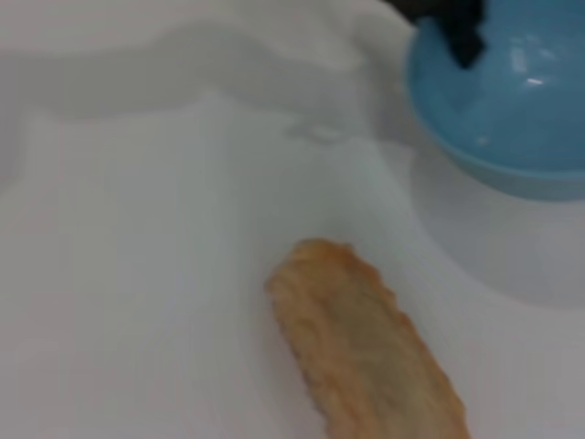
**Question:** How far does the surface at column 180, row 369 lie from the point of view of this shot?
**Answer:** 0.289 m

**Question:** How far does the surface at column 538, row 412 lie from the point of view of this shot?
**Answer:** 0.303 m

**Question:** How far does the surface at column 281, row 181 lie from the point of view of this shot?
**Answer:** 0.360 m

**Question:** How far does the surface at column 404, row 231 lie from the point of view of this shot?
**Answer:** 0.354 m

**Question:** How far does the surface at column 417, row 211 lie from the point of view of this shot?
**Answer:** 0.364 m

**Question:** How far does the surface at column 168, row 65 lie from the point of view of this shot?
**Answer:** 0.396 m

